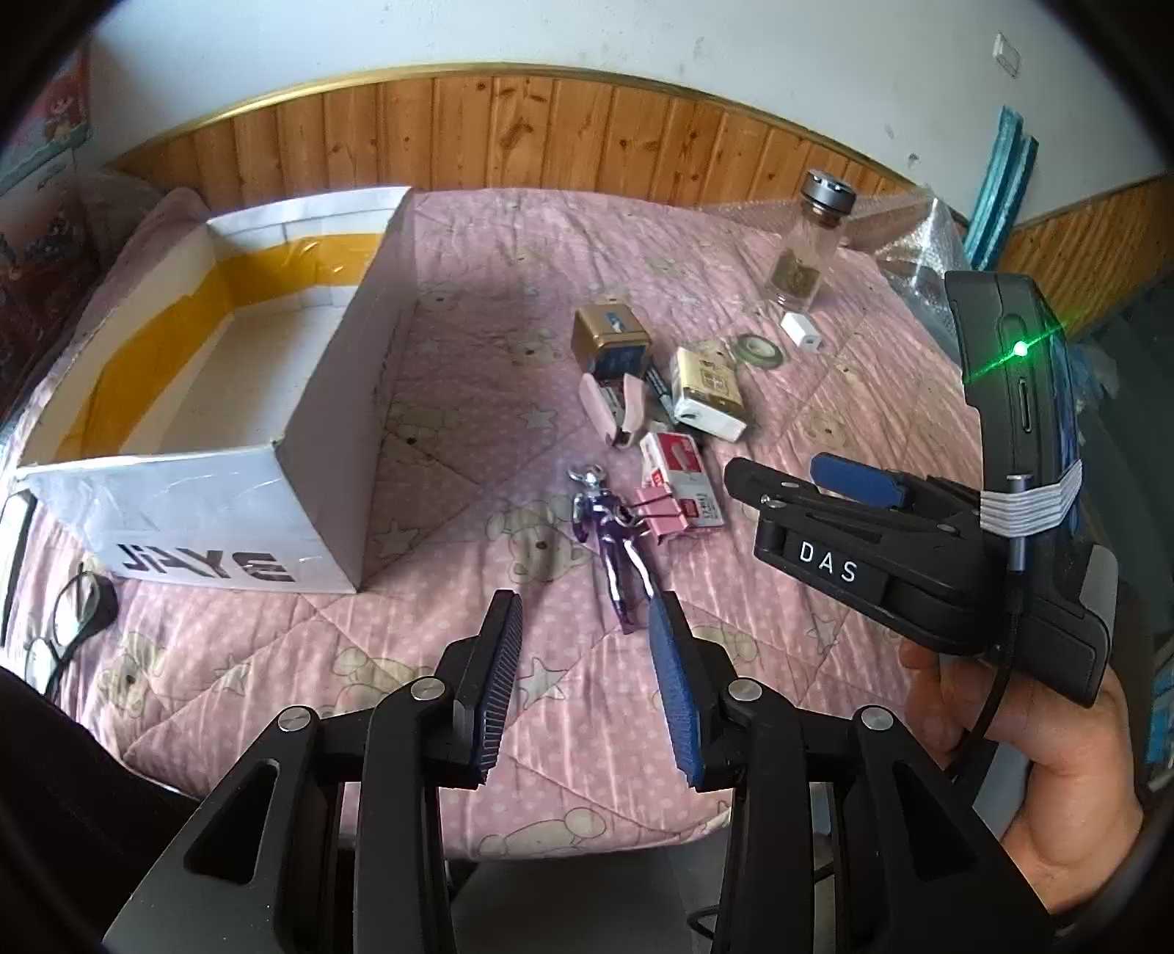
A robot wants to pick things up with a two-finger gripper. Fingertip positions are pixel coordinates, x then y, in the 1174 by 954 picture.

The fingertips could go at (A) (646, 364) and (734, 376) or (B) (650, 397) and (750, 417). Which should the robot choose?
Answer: B

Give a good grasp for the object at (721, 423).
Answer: [[650, 390], [750, 418]]

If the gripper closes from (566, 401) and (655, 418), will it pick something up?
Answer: Yes

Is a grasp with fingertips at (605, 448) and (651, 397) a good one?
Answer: Yes

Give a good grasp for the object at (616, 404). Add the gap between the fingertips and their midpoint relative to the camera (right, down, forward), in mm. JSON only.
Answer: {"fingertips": [[567, 404], [655, 426]], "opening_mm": 66, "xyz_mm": [22, -53, 329]}

